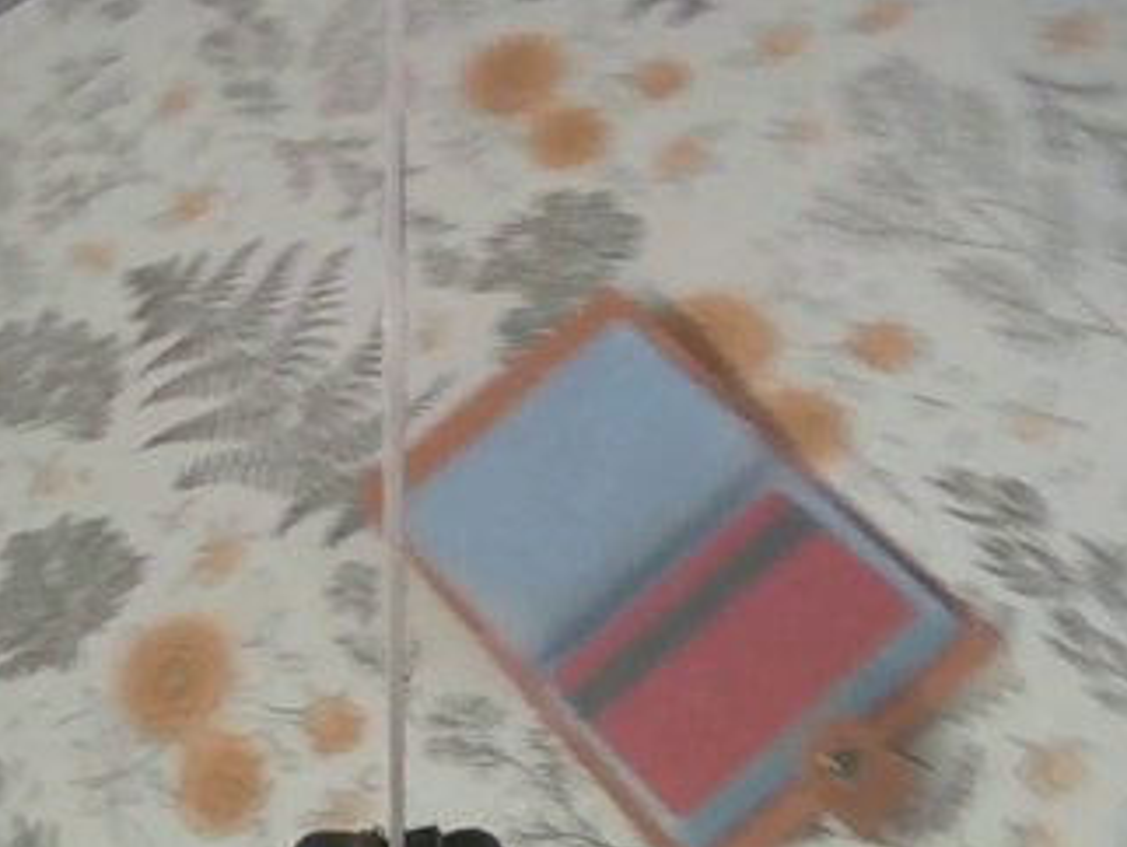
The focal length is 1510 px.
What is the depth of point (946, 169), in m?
0.479
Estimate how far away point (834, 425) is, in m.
0.444
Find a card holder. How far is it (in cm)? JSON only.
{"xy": [726, 642], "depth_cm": 40.7}
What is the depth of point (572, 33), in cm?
56.3
